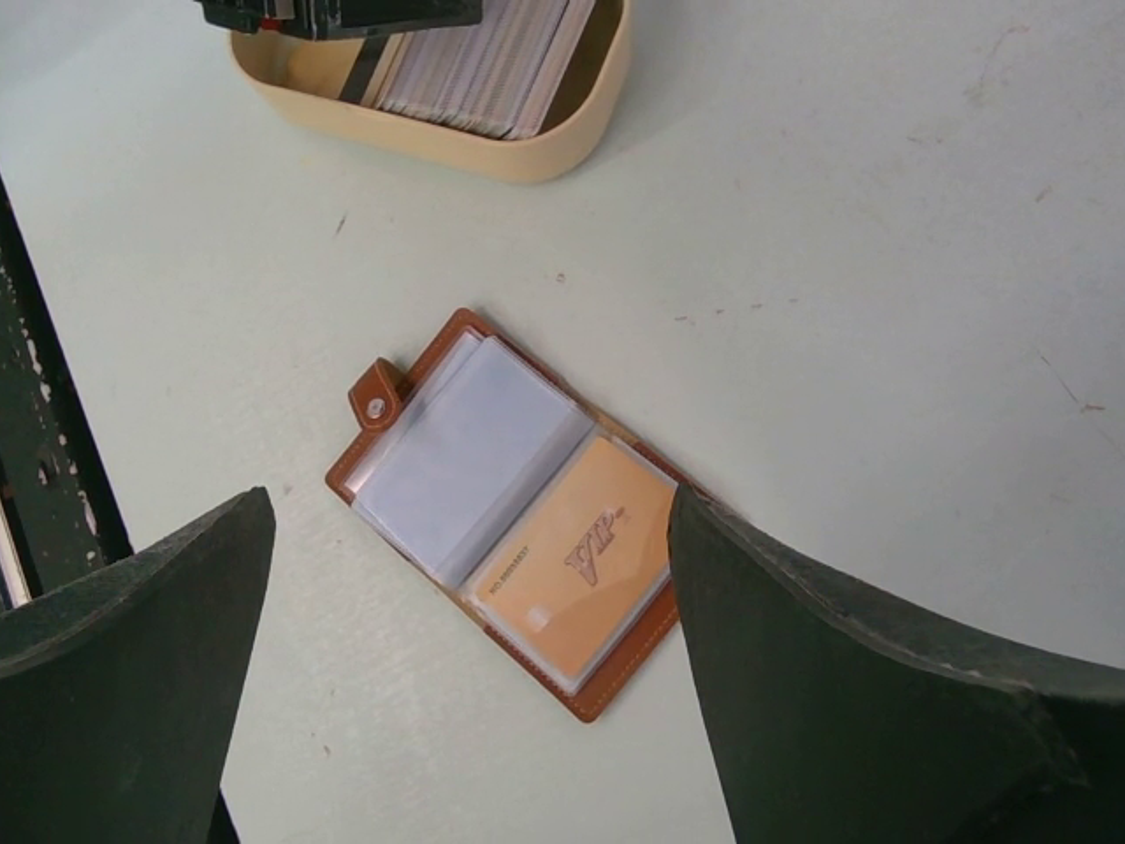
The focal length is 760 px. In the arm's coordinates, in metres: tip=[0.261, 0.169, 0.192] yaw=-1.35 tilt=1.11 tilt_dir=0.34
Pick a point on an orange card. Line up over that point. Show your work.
Orange card: pixel (575, 570)
Going straight down, the gripper lands at: (569, 547)
Error right in the image ≈ 0.002 m
Error up in the image ≈ -0.009 m
Image right, in the arm's axes = (cos(yaw), sin(yaw)) = (cos(-1.35), sin(-1.35)) = (0.219, -0.976)
Image up, in the arm's axes = (-sin(yaw), cos(yaw)) = (0.976, 0.219)
Move = error right × image right + error up × image up = 0.002 × (0.219, -0.976) + (-0.009) × (0.976, 0.219) = (-0.008, -0.004) m
Target = tip + move = (0.261, 0.169) + (-0.008, -0.004) = (0.253, 0.165) m
Length of the move = √((-0.008)² + (-0.004)²) = 0.009 m
Lined up already (within 0.02 m)? 0.009 < 0.02, so yes
